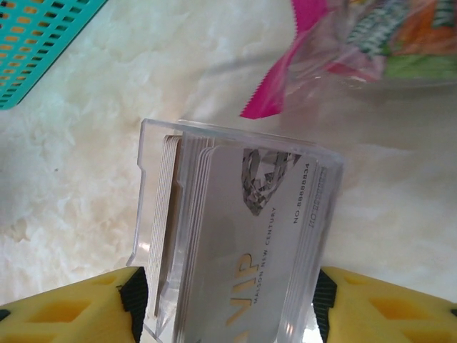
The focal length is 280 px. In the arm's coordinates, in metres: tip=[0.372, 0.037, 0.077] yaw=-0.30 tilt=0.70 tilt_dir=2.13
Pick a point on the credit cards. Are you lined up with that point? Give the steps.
Credit cards: pixel (243, 236)
Where the gripper would land if lowered vertically: (230, 280)
Gap right in the picture ~ 0.007 m
Gap up in the picture ~ 0.017 m
Picture right, in the arm's axes = (cos(yaw), sin(yaw)) = (cos(-0.30), sin(-0.30)) = (0.955, -0.296)
Picture up, in the arm's axes = (-sin(yaw), cos(yaw)) = (0.296, 0.955)
Move = gap right * picture right + gap up * picture up = 0.007 * (0.955, -0.296) + 0.017 * (0.296, 0.955) = (0.012, 0.014) m
Goal = tip + move = (0.372, 0.037) + (0.012, 0.014) = (0.384, 0.051) m
Length of the move = sqrt(0.012**2 + 0.014**2) = 0.018 m
Lined up (within 0.02 m)? 0.018 < 0.02, so yes
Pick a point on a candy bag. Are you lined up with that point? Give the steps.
Candy bag: pixel (371, 36)
Where the gripper would land if lowered vertically: (230, 280)
Gap right in the picture ~ 0.038 m
Gap up in the picture ~ 0.088 m
Picture right, in the arm's axes = (cos(yaw), sin(yaw)) = (cos(-0.30), sin(-0.30)) = (0.955, -0.296)
Picture up, in the arm's axes = (-sin(yaw), cos(yaw)) = (0.296, 0.955)
Move = gap right * picture right + gap up * picture up = 0.038 * (0.955, -0.296) + 0.088 * (0.296, 0.955) = (0.062, 0.073) m
Goal = tip + move = (0.372, 0.037) + (0.062, 0.073) = (0.434, 0.110) m
Length of the move = sqrt(0.062**2 + 0.073**2) = 0.096 m
Lined up (within 0.02 m)? 0.096 >= 0.02, so no
